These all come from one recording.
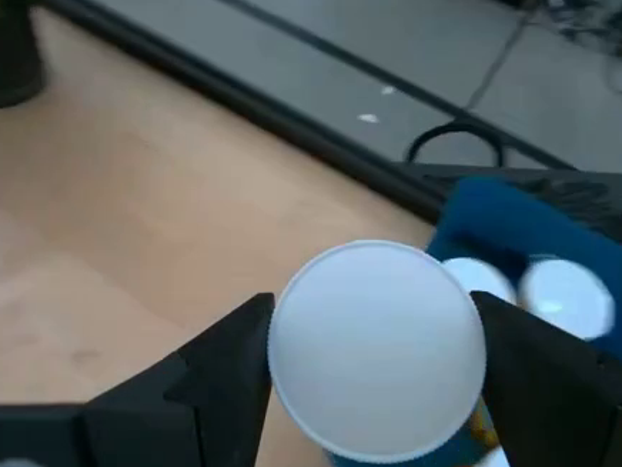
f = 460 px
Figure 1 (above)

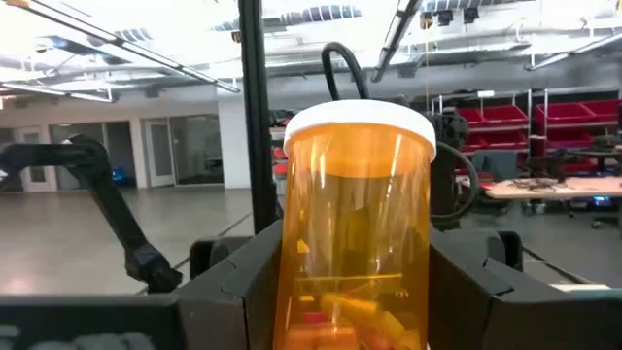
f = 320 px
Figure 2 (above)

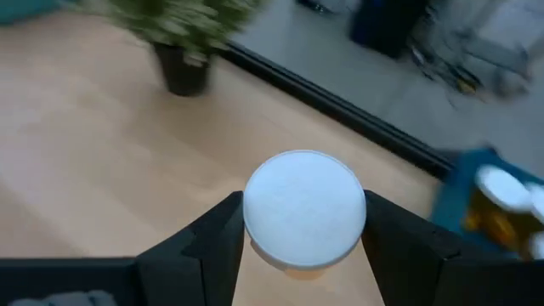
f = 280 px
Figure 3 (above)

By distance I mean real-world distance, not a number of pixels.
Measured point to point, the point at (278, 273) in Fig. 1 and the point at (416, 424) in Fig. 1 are 0.21 m apart.
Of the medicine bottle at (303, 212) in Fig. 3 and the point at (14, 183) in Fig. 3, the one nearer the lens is the medicine bottle at (303, 212) in Fig. 3.
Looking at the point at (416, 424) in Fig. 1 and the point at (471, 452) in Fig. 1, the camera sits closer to the point at (416, 424) in Fig. 1.
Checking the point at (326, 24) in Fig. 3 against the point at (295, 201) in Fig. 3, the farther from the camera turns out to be the point at (326, 24) in Fig. 3.
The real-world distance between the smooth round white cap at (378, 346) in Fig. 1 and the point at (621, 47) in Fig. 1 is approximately 2.48 m.
